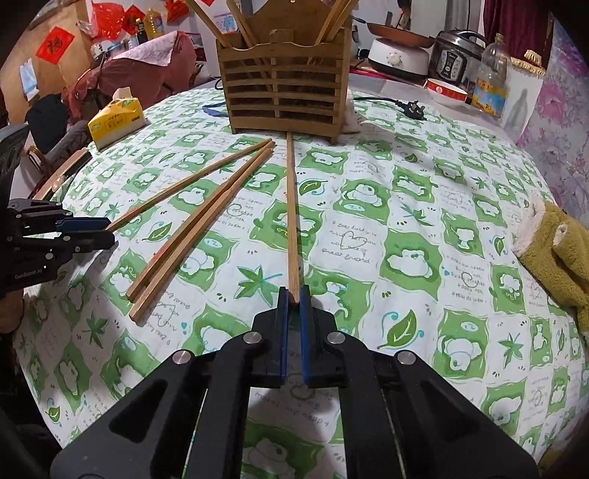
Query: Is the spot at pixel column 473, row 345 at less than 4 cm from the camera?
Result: no
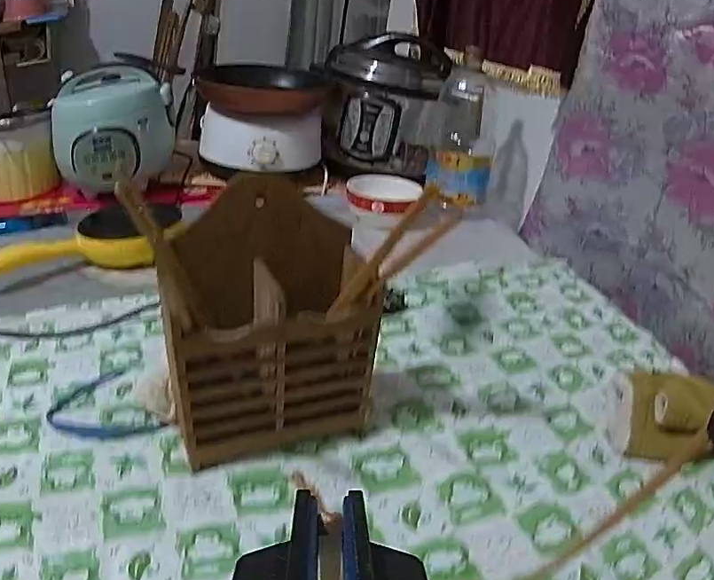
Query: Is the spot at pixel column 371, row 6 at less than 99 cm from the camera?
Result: no
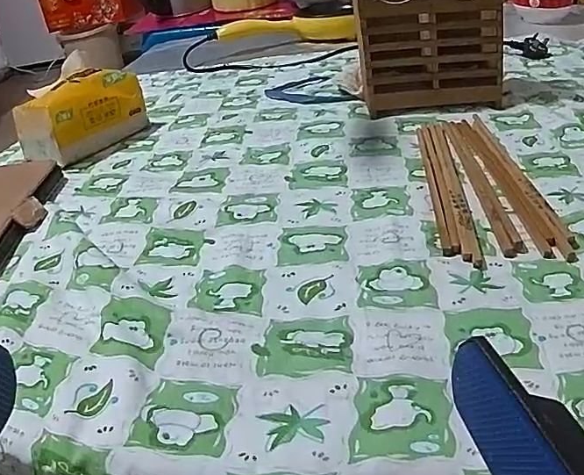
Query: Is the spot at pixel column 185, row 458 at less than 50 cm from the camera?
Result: yes
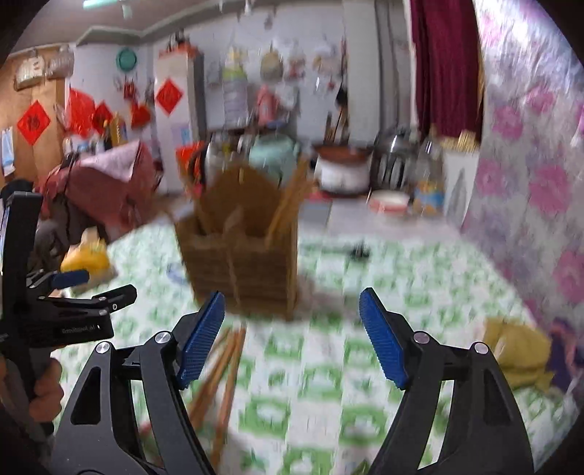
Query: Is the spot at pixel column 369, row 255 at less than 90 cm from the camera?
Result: yes
